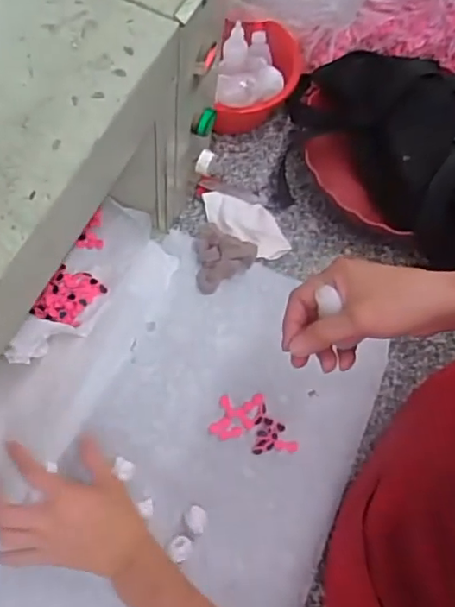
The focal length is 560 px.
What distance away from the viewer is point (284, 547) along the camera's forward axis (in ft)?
1.81

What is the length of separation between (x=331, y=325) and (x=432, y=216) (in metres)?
0.28

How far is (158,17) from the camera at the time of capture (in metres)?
0.40

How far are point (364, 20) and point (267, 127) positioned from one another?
16.6 centimetres

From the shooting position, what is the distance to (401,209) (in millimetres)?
641

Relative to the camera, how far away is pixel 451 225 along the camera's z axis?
63.6 cm

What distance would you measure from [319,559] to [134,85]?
45.5 cm

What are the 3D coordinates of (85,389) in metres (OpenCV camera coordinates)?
(-0.151, 0.090, 0.573)

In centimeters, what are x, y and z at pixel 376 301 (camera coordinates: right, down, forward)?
(10.0, -0.1, 40.6)

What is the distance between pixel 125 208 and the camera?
62.0 centimetres

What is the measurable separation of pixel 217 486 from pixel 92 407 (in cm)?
15.0

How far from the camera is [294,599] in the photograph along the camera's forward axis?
53.4 centimetres

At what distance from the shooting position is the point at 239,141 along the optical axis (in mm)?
725

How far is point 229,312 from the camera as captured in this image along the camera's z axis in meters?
0.64

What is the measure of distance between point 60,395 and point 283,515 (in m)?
0.25

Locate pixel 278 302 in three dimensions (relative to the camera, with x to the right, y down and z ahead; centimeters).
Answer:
(5.3, 0.0, 65.3)

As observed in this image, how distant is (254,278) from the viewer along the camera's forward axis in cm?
65.7
